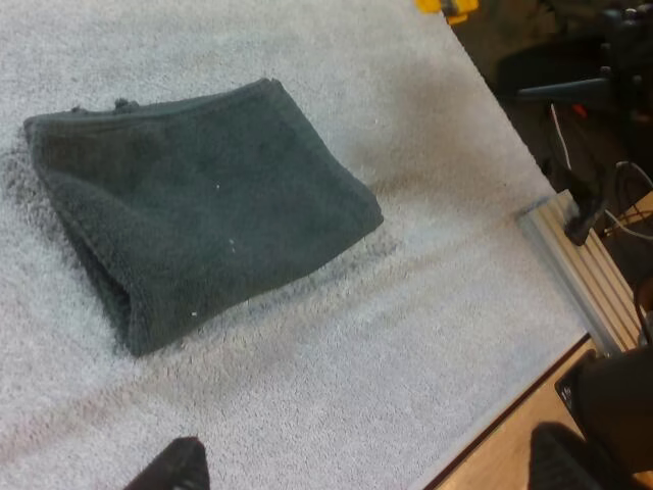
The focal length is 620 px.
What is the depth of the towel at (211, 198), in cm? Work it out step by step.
True size ~ 13.3 cm
Opposite edges: (165, 103), (258, 293)
Apparent size = sqrt((258 - 165)**2 + (293 - 103)**2) = 212 px
Depth = focal length * true size / apparent size = 620 * 13.3 / 212 = 38.9 cm
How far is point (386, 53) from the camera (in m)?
0.553
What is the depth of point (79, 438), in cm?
30.1
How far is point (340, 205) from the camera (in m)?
0.444
